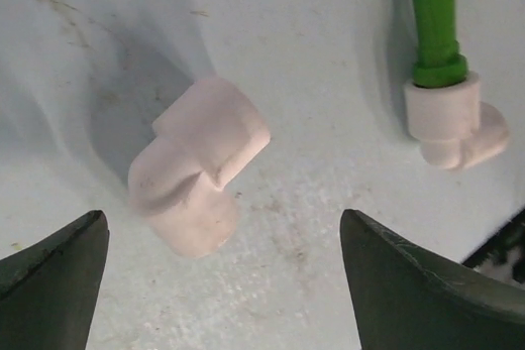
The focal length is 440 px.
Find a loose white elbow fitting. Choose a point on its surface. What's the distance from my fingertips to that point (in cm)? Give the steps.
Where the fingertips would meet: at (224, 218), depth ≈ 14.9 cm
Loose white elbow fitting: at (199, 165), depth ≈ 15.3 cm
Forward = object depth - fingertip depth = 15.3 - 14.9 = 0.4 cm
Right of the fingertips ≈ -0.9 cm
Down from the fingertips ≈ -1.8 cm
Total distance = sqrt(forward^2 + right^2 + down^2) = sqrt(0.4^2 + (-0.9)^2 + (-1.8)^2) = 2.1 cm
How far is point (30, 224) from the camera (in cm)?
16.5
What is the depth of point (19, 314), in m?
0.086
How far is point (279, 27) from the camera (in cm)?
19.8
